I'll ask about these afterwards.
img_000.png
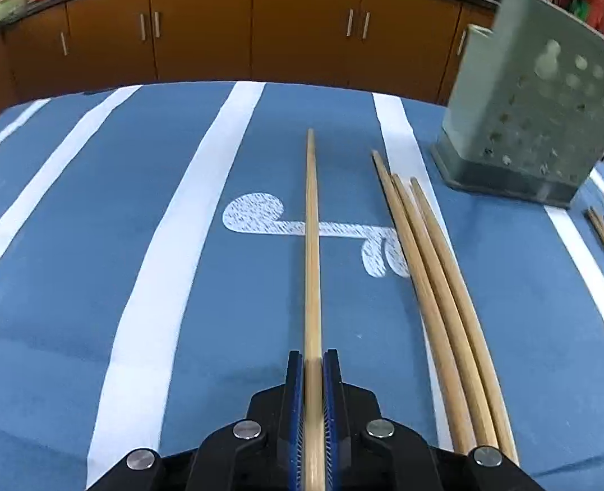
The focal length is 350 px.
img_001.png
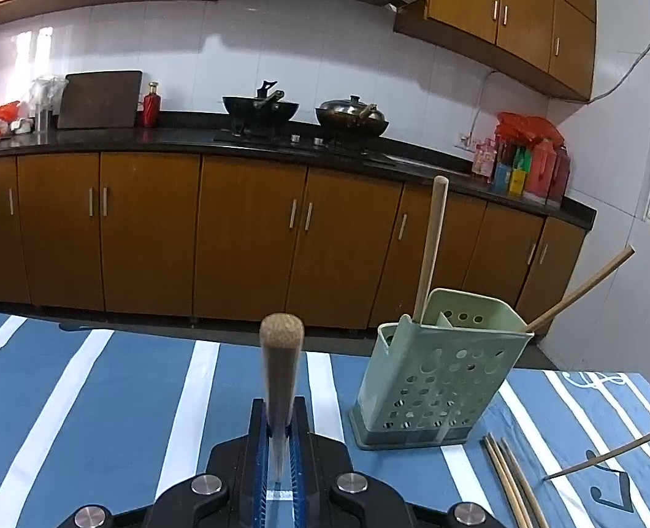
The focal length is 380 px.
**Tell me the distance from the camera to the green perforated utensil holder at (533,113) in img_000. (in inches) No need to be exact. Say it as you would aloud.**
seven inches

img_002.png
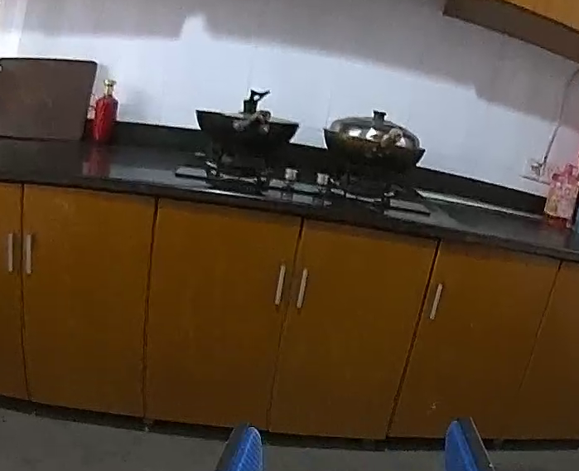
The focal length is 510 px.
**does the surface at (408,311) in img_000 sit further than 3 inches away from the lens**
yes

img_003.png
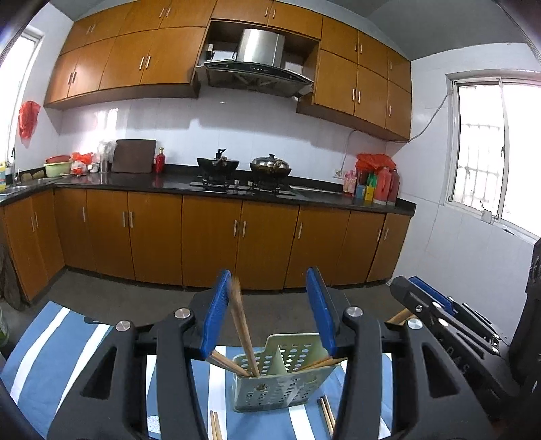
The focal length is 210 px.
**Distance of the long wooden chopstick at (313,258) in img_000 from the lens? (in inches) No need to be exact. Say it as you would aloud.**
six inches

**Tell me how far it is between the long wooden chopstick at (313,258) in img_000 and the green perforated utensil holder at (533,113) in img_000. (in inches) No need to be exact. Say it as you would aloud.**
seven inches

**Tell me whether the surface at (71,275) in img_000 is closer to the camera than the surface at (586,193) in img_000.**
yes

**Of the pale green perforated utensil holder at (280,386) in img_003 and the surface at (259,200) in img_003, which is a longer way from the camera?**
the surface at (259,200) in img_003

